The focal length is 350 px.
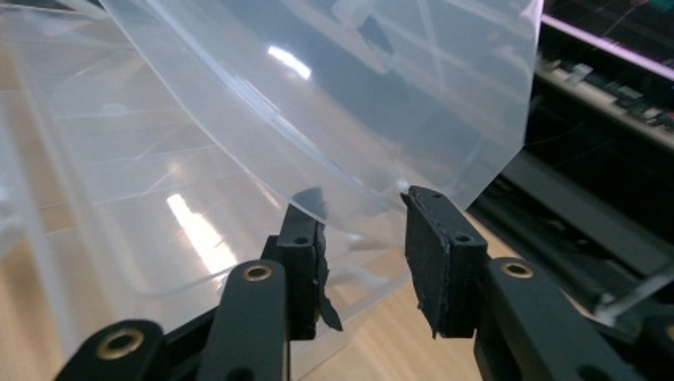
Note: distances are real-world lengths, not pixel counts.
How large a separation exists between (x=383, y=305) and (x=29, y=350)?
0.812ft

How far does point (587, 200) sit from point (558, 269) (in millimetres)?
384

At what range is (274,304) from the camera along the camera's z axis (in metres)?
0.060

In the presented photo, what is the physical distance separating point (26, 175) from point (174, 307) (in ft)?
0.577

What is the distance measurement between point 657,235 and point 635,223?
0.076 m

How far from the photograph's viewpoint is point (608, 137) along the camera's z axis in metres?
0.889

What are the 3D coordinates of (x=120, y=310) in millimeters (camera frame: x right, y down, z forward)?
(-148, 81, 234)

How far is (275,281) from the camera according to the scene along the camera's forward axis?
0.218 ft

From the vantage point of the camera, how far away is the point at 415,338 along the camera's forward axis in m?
0.295

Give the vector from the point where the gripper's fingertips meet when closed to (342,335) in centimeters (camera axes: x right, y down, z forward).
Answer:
(-0.4, 10.7, 16.2)

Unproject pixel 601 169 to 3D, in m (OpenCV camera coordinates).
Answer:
(1.221, -0.103, 1.571)

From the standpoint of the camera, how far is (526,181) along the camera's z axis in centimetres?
155.0

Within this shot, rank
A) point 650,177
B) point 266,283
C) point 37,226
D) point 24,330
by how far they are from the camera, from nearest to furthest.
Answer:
point 266,283 < point 24,330 < point 37,226 < point 650,177

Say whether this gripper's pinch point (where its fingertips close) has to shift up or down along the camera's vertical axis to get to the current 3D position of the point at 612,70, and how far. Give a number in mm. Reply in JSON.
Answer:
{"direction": "up", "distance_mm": 465}

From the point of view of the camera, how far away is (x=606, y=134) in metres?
0.891

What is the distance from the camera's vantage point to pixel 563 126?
1.593 metres

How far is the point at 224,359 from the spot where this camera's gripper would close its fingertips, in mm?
70

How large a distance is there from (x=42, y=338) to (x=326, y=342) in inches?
7.16

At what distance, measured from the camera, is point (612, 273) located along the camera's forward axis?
1.726m

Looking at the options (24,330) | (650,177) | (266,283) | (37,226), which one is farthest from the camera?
(650,177)

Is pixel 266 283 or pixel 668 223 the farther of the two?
pixel 668 223

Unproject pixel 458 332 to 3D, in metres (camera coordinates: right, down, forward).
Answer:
(0.028, 0.032, 0.079)

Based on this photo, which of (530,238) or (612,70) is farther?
(530,238)

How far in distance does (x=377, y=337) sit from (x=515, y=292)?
243 millimetres

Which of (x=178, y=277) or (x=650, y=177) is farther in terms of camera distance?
(x=650, y=177)

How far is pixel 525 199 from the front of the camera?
1.921 m

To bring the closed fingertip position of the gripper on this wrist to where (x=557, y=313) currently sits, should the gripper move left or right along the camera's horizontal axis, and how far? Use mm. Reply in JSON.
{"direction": "right", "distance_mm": 28}
